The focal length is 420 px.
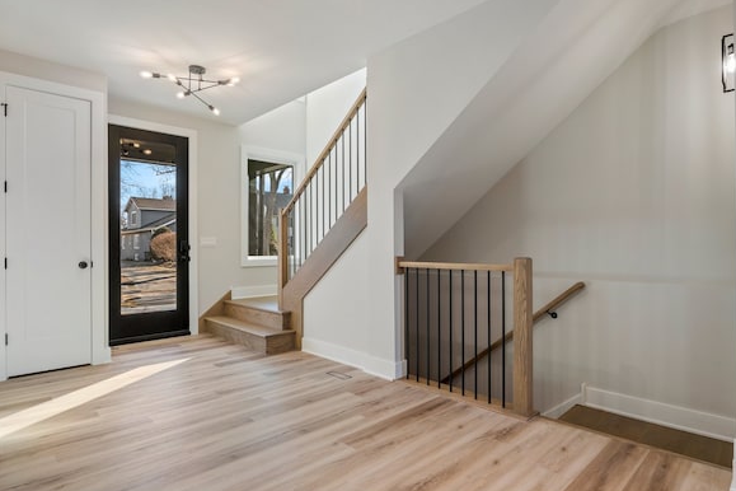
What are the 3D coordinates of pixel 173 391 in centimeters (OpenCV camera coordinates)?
(-147, 110, 313)

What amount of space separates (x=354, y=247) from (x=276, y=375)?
4.22 feet

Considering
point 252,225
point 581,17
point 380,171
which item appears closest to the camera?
point 581,17

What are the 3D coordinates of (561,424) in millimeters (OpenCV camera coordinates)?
(1196, 1106, 2590)

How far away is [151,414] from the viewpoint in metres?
2.70

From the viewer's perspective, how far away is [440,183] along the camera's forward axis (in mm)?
3713

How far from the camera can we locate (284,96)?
4359 mm

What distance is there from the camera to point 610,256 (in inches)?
145

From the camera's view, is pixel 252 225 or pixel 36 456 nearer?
pixel 36 456

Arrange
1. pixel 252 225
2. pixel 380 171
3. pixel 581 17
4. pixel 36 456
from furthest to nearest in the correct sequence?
pixel 252 225
pixel 380 171
pixel 581 17
pixel 36 456

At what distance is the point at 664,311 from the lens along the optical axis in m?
3.38

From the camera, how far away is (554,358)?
13.2 ft

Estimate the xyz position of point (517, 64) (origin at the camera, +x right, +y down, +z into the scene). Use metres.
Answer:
(0.97, -1.17, 2.70)

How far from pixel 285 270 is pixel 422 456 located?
282 centimetres

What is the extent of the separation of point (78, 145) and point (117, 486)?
3046mm

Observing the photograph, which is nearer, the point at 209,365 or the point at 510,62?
the point at 510,62

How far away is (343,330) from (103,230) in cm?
239

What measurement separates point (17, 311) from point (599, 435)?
14.4 feet

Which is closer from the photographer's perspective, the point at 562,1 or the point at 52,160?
the point at 562,1

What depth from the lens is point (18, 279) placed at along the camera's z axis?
11.2 feet

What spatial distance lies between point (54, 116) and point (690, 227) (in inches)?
209

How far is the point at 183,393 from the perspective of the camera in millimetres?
3074

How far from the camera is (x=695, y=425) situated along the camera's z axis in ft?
10.6
